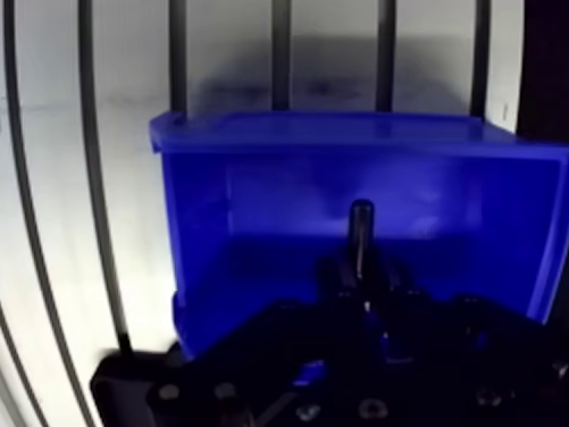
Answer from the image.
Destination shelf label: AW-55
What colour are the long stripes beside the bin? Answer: The long stripes are black.
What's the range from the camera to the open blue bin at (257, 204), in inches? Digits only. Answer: 8.7
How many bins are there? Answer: Just one.
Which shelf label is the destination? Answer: AW-55
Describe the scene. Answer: An open blue plastic bin sits on a pale surface crossed by long dark stripes. A dark gripper reaches in from the bottom of the view, partly covering the bin. The right edge of the scene is very dark.
